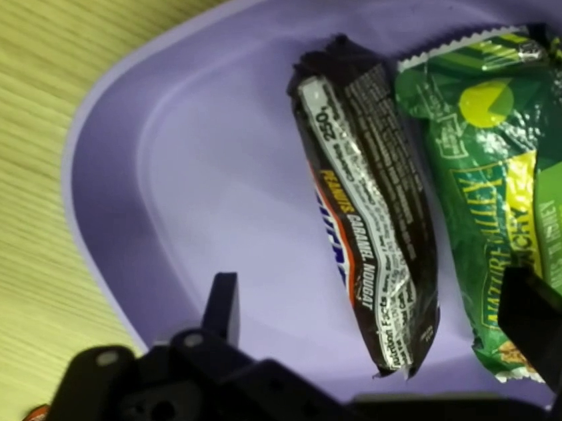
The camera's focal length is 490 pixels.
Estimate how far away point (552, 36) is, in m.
0.141
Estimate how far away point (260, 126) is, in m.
0.177
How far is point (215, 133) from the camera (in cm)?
18.1
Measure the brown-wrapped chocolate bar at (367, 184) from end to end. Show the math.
Actual span ≈ 11.9 cm
Endpoints: (328, 46), (419, 366)
Span in pixels = √((419 - 328)² + (366 - 46)²) = 333 px
